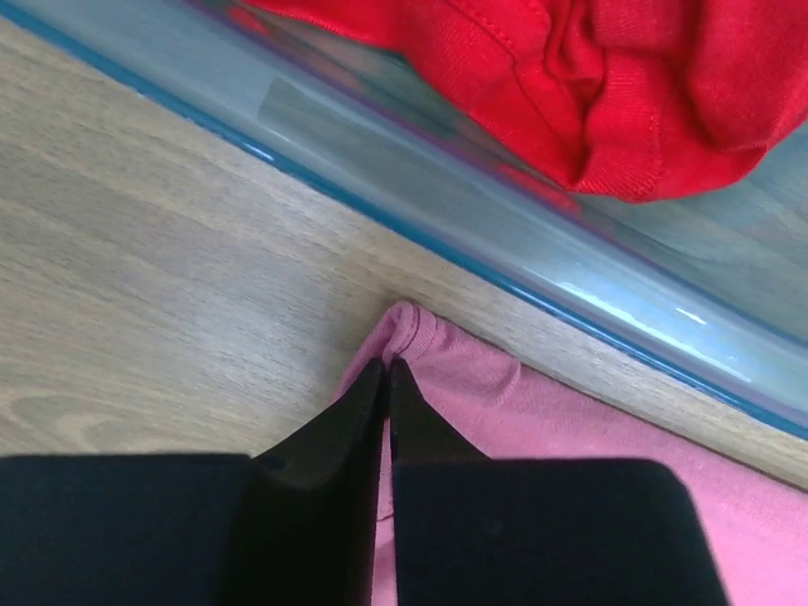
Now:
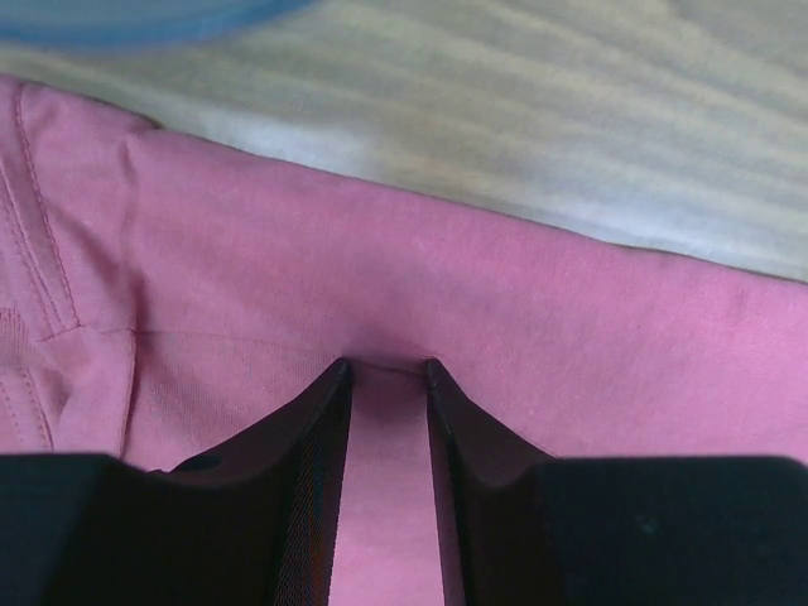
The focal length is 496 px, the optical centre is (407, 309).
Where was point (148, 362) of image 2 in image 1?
hidden
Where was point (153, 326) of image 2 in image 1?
hidden
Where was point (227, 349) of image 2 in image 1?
hidden
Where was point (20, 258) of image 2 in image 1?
hidden
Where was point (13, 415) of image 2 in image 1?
hidden
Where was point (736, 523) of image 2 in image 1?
on the gripper
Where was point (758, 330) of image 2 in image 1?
out of view
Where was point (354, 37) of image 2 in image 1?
[732, 268]
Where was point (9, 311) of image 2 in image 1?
hidden
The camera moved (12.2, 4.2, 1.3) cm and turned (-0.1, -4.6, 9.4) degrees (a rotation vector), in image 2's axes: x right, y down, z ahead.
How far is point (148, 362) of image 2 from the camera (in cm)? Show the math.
Match in image 1: hidden, so can't triangulate
Depth: about 15.3 cm
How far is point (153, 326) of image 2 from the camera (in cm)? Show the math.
Match in image 1: hidden, so can't triangulate
Depth: about 15.1 cm
